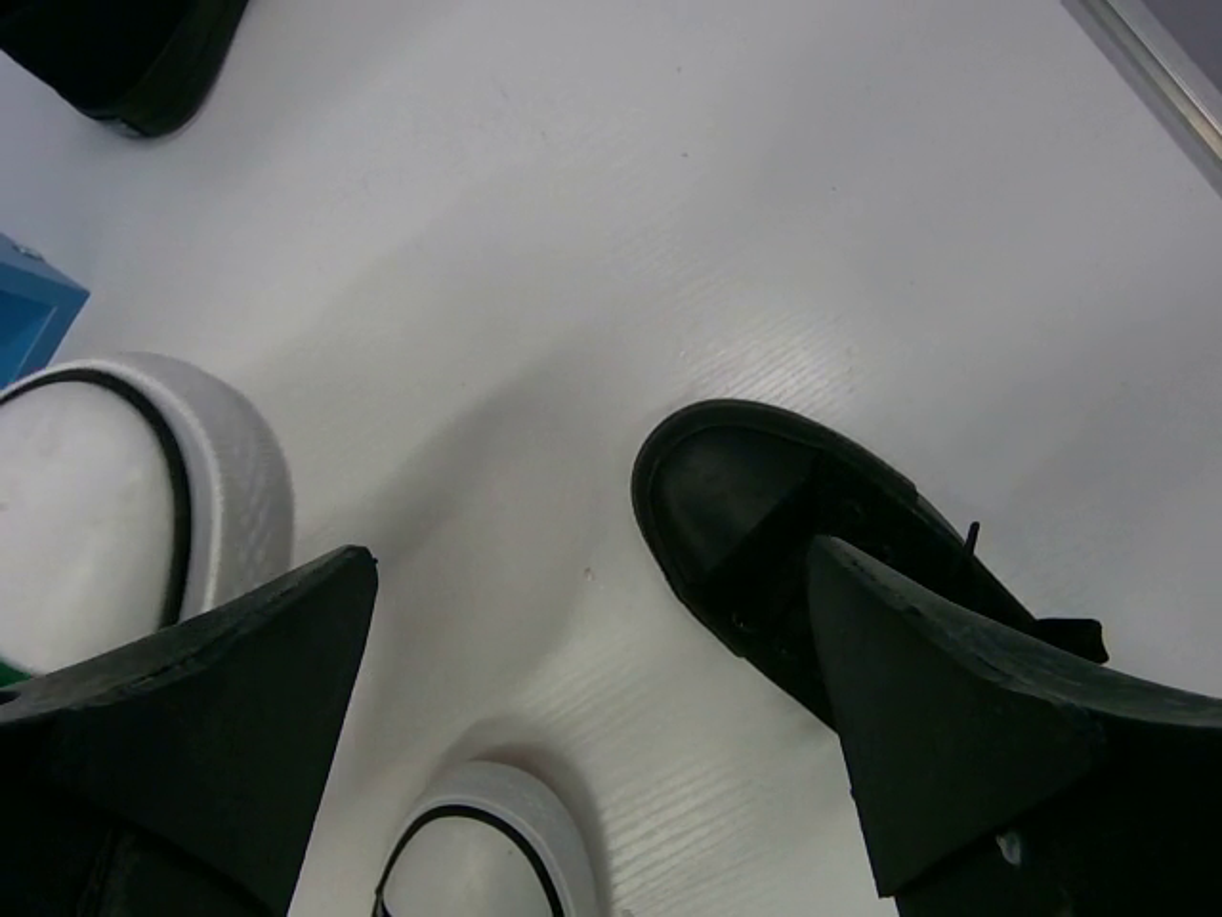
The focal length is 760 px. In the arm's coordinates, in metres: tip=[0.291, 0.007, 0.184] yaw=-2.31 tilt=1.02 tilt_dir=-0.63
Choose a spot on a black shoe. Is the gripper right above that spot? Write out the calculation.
Black shoe: pixel (134, 62)
Going straight down, the gripper lands at: (663, 564)
Gap right in the picture ≈ -0.223 m
Gap up in the picture ≈ 0.218 m
Picture right, in the arm's axes = (cos(yaw), sin(yaw)) = (cos(-2.31), sin(-2.31)) = (-0.674, -0.739)
Picture up, in the arm's axes = (-sin(yaw), cos(yaw)) = (0.739, -0.674)
Move = gap right × picture right + gap up × picture up = -0.223 × (-0.674, -0.739) + 0.218 × (0.739, -0.674) = (0.311, 0.018) m
Goal = tip + move = (0.291, 0.007) + (0.311, 0.018) = (0.602, 0.025) m
Length of the move = √(0.311² + 0.018²) = 0.312 m
Lined up (within 0.02 m)? 0.312 ≥ 0.02, so no
